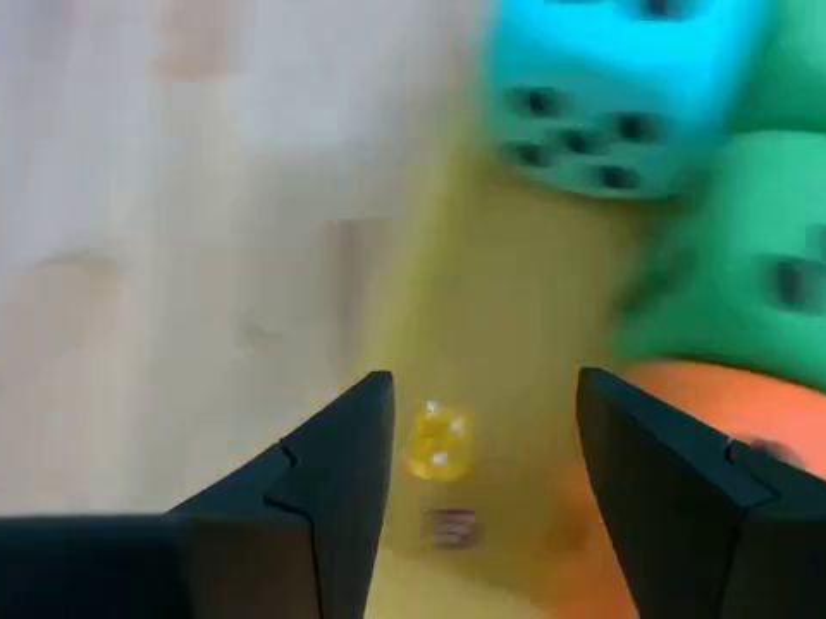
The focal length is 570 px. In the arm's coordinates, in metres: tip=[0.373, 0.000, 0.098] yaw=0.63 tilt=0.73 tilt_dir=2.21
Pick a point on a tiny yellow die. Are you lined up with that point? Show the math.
Tiny yellow die: at (437, 437)
Spot straight below the gripper: (473, 464)
Gap right in the picture: about -0.013 m
Gap up in the picture: about 0.009 m
Picture right, in the arm's axes = (cos(yaw), sin(yaw)) = (cos(0.63), sin(0.63)) = (0.808, 0.589)
Picture up, in the arm's axes = (-sin(yaw), cos(yaw)) = (-0.589, 0.808)
Move = gap right * picture right + gap up * picture up = -0.013 * (0.808, 0.589) + 0.009 * (-0.589, 0.808) = (-0.016, 0.000) m
New position = tip + move = (0.373, 0.000) + (-0.016, 0.000) = (0.357, 0.000) m
Distance to move = sqrt((-0.016)^2 + 0.000^2) = 0.016 m
Lined up (within 0.02 m)? 0.016 < 0.02, so yes
